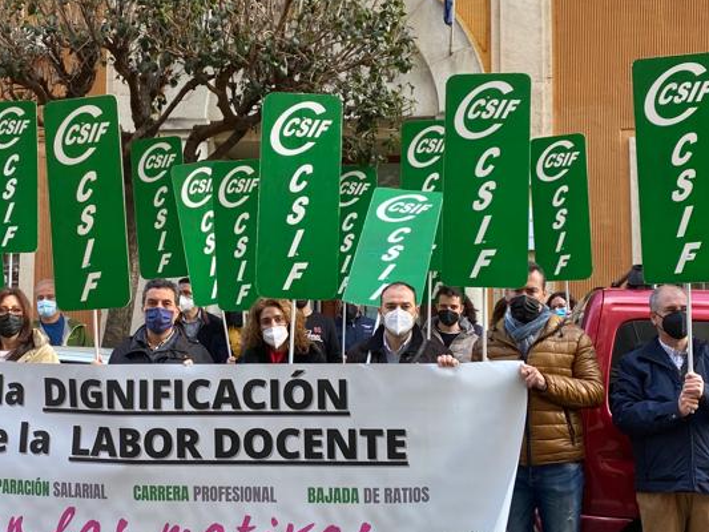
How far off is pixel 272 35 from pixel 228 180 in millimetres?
2825

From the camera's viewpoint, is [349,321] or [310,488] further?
[349,321]

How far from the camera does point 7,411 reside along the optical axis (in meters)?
6.04

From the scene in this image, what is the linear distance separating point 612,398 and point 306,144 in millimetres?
1993

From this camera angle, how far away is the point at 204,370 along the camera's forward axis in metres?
5.86

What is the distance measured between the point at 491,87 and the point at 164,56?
14.7 ft

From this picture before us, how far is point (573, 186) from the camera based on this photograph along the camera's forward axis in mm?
7726

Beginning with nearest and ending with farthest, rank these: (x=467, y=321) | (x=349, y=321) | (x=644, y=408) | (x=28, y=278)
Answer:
(x=644, y=408), (x=467, y=321), (x=349, y=321), (x=28, y=278)

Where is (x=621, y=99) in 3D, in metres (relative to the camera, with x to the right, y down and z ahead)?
(2.67, -1.67, 11.89)

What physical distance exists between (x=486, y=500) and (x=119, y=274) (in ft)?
7.47

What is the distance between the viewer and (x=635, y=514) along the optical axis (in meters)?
5.86

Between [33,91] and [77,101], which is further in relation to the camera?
[33,91]

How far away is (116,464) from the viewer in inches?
231

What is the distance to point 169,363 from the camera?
5.94m

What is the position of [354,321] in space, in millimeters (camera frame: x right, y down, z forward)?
(-3, 380, 8106)

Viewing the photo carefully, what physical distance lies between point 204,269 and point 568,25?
21.4ft

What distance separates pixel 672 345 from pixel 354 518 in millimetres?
1724

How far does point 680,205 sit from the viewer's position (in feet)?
18.3

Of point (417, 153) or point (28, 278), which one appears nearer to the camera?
point (417, 153)

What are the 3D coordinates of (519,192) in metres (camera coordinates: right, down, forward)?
(0.81, -0.36, 5.83)

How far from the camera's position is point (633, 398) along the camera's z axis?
5.60m

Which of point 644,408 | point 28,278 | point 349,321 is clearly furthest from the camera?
point 28,278

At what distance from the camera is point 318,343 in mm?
6156
